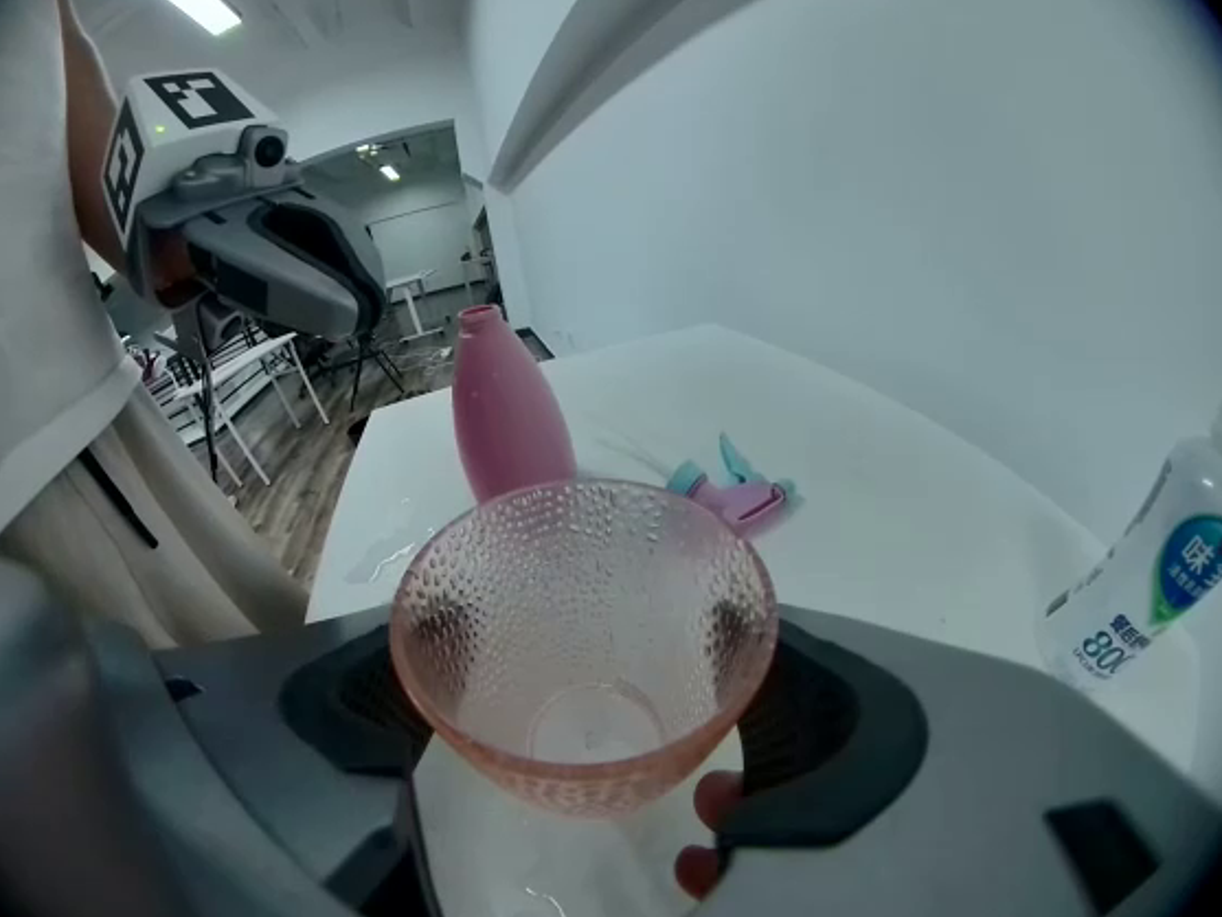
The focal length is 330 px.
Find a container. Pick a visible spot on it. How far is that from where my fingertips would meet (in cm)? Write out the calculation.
Where the fingertips would meet: at (564, 598), depth ≈ 10.7 cm
Container: at (503, 422), depth ≈ 20.1 cm
Forward = object depth − fingertip depth = 20.1 − 10.7 = 9.4 cm
Right of the fingertips ≈ -4.3 cm
Down from the fingertips ≈ -6.5 cm
Straight-line distance = √(forward² + right² + down²) = √(9.4² + (-4.3)² + (-6.5)²) = 12.2 cm
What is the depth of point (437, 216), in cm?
394.7
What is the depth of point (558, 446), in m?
0.221
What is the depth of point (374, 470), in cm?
32.4
